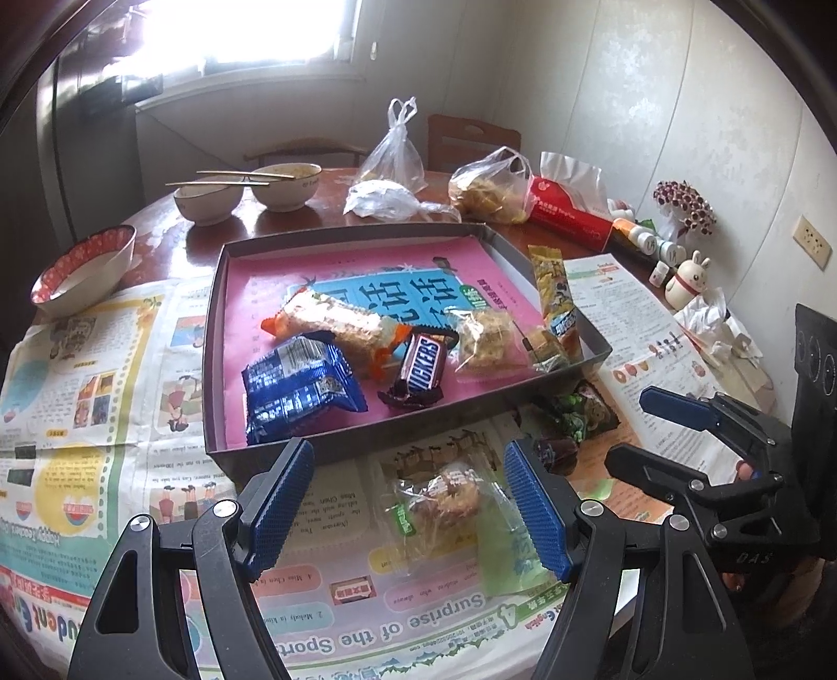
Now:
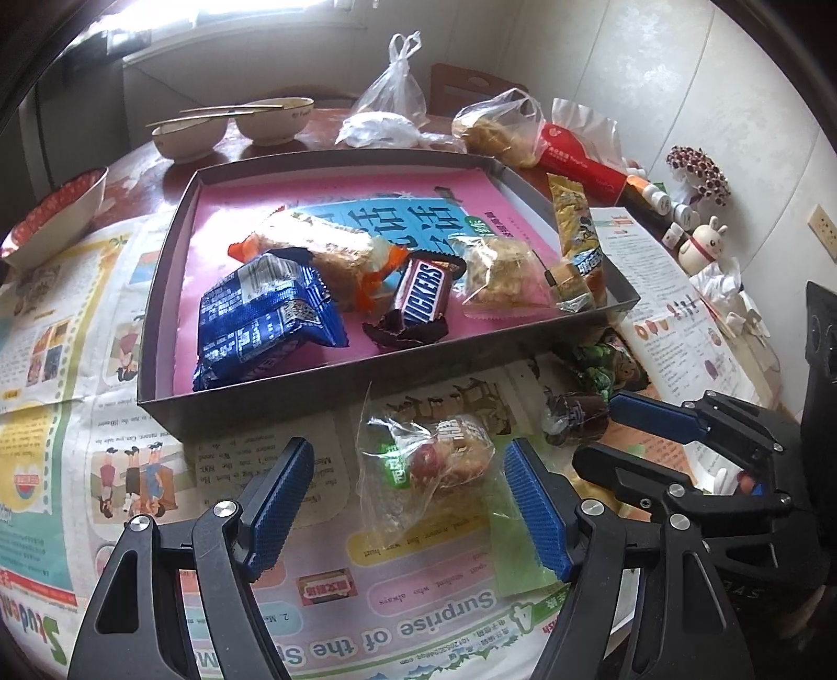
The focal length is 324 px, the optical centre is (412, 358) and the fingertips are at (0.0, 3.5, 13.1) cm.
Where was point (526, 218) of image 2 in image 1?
[514, 282]
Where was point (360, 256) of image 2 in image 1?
[372, 336]
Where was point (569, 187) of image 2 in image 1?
[548, 255]
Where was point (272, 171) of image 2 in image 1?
[291, 246]
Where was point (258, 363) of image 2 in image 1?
[299, 423]
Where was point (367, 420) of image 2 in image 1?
[382, 465]
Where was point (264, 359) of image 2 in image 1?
[304, 420]
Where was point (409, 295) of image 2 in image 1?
[412, 367]
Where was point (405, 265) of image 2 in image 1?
[408, 339]
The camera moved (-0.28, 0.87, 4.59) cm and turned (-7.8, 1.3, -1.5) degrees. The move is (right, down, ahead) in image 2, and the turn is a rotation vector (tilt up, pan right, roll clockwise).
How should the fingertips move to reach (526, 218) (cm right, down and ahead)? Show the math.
Match in image 1: (514, 282)
Lens distortion: too large to triangulate
Depth by eye ≈ 27.2 cm
Right of the camera ≈ 10.8 cm
Down from the camera ≈ -13.2 cm
From the fingertips = (right, down, depth) - fingertips = (10.8, -13.2, 27.2) - (0.0, 3.5, 13.1) = (10.8, -16.7, 14.1) cm
Would the fingertips close on that exact spot? no
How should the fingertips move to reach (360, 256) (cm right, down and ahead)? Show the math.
Match in image 1: (372, 336)
Lens distortion: too large to triangulate
Depth by eye ≈ 16.1 cm
Right of the camera ≈ -2.7 cm
Down from the camera ≈ -5.3 cm
From the fingertips = (right, down, depth) - fingertips = (-2.7, -5.3, 16.1) - (0.0, 3.5, 13.1) = (-2.7, -8.8, 3.0) cm
Would the fingertips close on that exact spot? no
